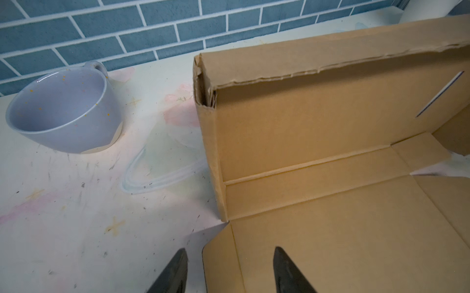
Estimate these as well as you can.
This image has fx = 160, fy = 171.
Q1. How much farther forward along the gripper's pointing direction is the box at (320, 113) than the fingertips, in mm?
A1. 95

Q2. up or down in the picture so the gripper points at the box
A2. up

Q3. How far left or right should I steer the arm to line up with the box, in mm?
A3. right 87

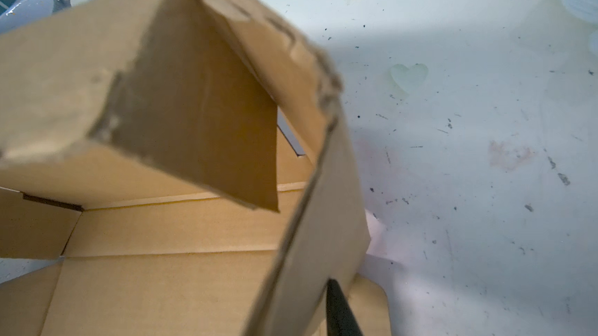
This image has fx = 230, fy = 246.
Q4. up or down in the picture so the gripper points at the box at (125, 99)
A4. up

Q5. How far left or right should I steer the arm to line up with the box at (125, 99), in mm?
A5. left 38

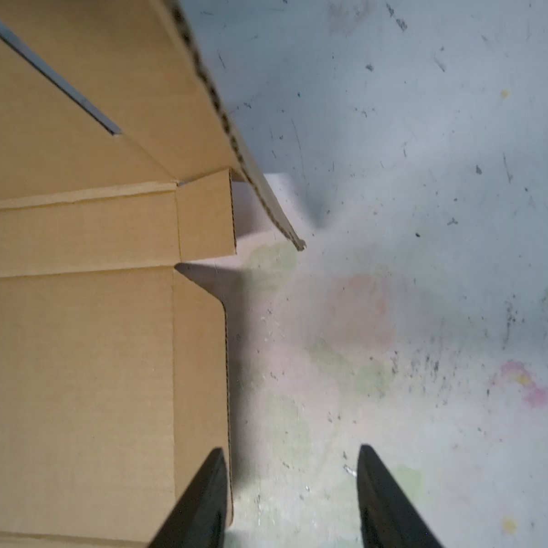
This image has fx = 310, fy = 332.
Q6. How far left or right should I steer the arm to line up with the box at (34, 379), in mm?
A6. left 173

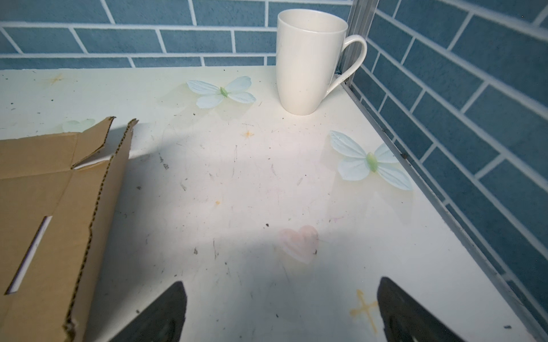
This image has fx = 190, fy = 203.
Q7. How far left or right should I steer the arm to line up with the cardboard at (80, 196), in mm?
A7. left 189

